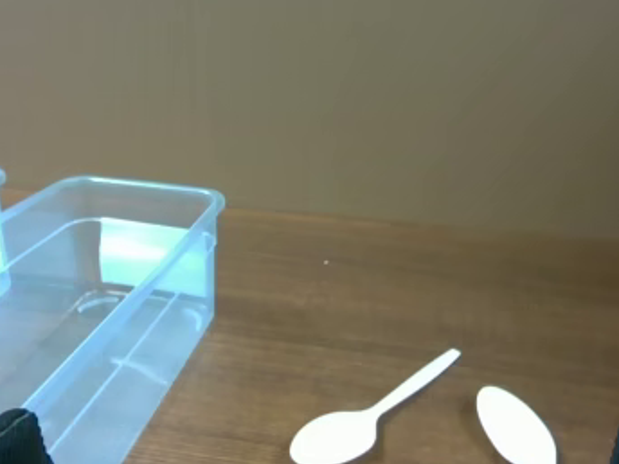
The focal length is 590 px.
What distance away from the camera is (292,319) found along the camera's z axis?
46.1 cm

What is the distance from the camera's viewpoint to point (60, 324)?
44.3 cm

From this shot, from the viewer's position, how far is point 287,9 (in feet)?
1.820

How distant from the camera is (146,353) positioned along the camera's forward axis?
1.096 feet

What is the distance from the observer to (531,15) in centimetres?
52.4

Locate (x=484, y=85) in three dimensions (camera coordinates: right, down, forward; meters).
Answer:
(0.170, -0.142, 0.559)

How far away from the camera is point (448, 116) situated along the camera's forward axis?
22.73 inches

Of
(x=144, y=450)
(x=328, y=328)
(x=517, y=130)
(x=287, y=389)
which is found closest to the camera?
(x=144, y=450)

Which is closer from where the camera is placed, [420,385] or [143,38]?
[420,385]

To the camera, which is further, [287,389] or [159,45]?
[159,45]

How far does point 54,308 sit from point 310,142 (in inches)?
11.61

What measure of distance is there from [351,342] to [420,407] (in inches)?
3.15

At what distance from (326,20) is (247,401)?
1.189 ft

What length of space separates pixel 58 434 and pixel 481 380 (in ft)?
0.885

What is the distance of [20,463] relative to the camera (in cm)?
8.9

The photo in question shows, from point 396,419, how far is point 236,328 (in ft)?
0.480

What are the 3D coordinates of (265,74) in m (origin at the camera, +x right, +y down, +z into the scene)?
(-0.044, -0.158, 0.586)

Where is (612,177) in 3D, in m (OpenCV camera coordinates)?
(0.308, -0.056, 0.580)

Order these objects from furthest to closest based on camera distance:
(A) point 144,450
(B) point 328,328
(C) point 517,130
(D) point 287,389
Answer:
1. (C) point 517,130
2. (B) point 328,328
3. (D) point 287,389
4. (A) point 144,450

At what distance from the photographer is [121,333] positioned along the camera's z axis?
0.291 m

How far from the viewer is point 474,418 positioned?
366mm

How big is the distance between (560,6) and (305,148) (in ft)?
0.909

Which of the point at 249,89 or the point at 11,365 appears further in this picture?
the point at 249,89
